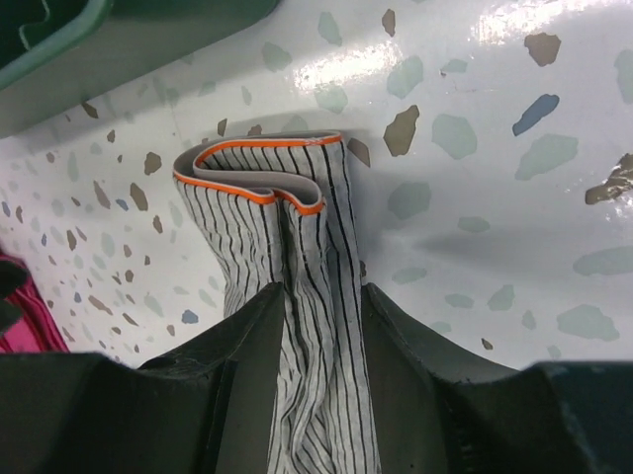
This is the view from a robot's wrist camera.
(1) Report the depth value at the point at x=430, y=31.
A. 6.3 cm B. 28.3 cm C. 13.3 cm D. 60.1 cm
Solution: C
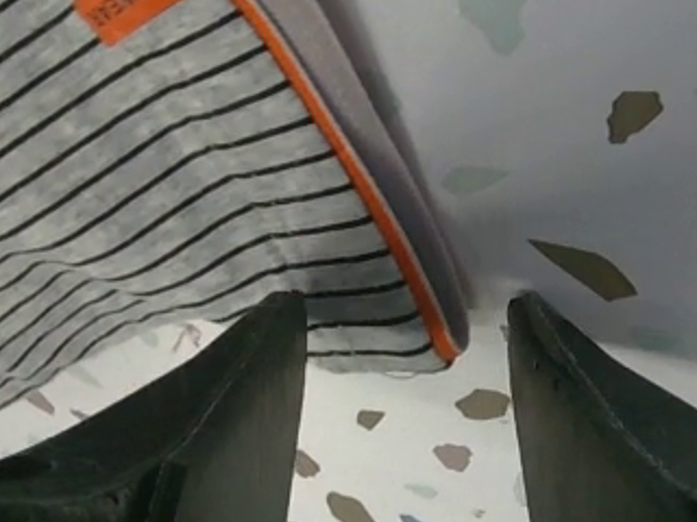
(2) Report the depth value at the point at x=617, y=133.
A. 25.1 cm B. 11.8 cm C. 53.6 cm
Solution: B
